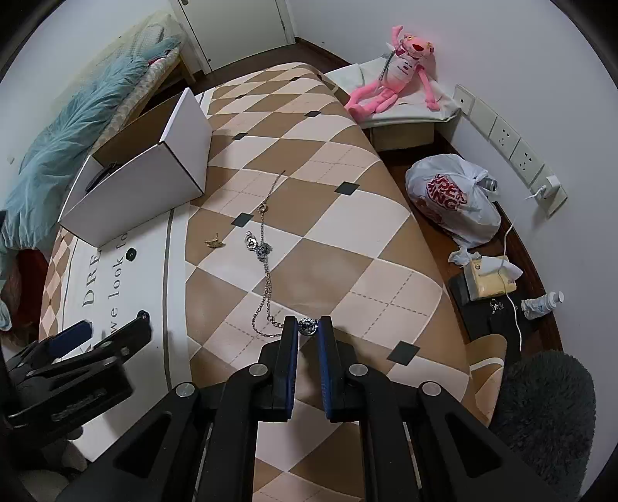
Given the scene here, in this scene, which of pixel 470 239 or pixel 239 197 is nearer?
pixel 239 197

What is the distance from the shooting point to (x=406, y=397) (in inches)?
2.48

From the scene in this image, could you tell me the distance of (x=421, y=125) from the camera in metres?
0.59

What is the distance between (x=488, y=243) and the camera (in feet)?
1.81

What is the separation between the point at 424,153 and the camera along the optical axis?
70.3 cm

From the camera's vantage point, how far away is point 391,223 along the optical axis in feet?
0.50

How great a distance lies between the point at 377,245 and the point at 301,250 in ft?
0.17

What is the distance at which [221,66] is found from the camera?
163.7 cm

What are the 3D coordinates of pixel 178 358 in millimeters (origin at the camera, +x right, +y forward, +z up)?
(-92, 144, -69)

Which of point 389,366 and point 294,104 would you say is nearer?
point 389,366

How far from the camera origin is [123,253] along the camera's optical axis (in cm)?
19.9

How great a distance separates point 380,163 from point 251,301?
0.15m

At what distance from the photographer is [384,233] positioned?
0.15 metres

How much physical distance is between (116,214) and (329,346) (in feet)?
0.79

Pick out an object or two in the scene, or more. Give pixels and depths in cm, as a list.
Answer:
- white box (155,182): 16.8 cm
- checkered mat (348,251): 15.2 cm

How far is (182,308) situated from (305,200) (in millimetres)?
124

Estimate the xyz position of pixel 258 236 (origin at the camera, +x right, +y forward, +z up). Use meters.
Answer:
(-0.035, 0.171, 0.019)

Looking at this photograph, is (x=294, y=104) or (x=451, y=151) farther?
(x=451, y=151)
